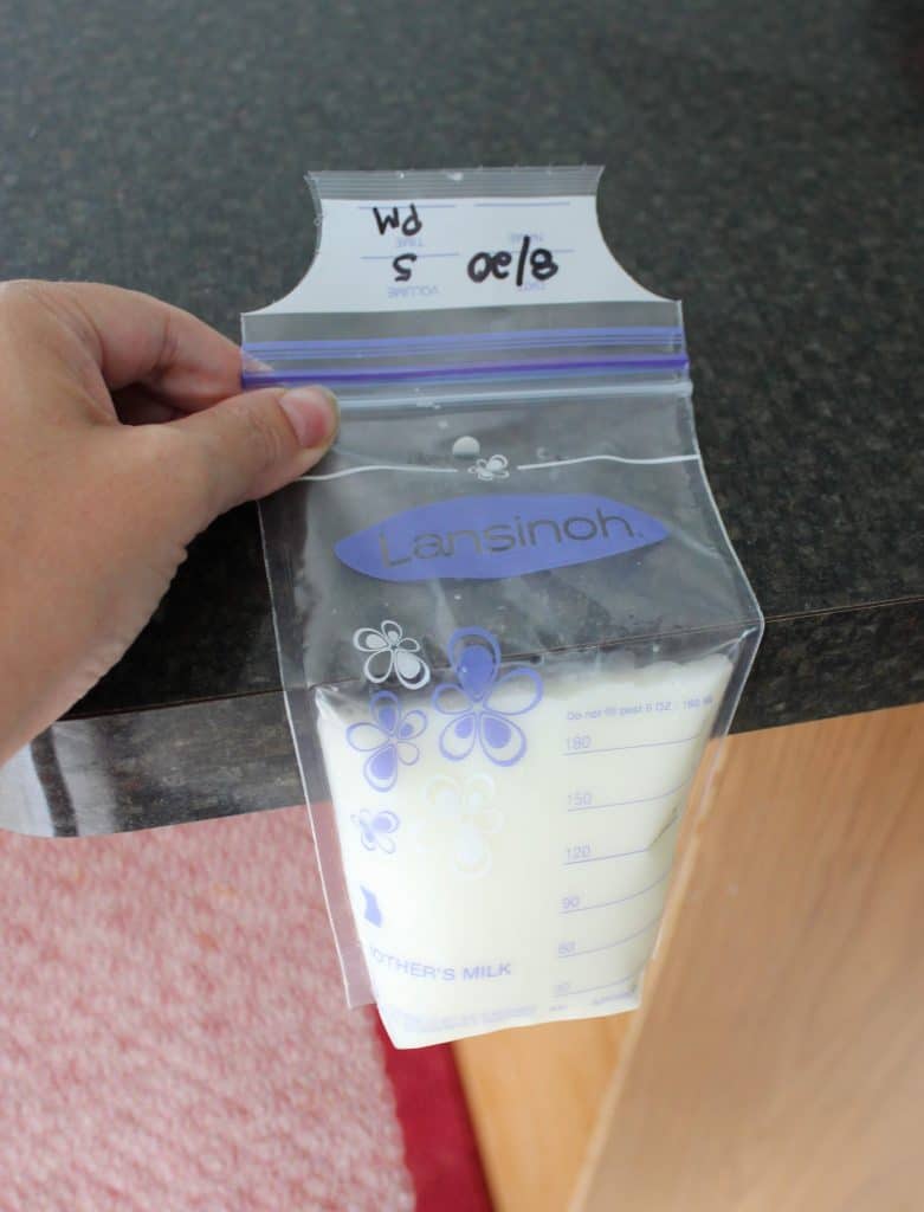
width across the breast milk storage bag at (492, 598) ... 0.113m
the breast milk storage bag at (492, 598) measured length ... 0.203m
the breast milk storage bag at (492, 598) depth ... 0.369m
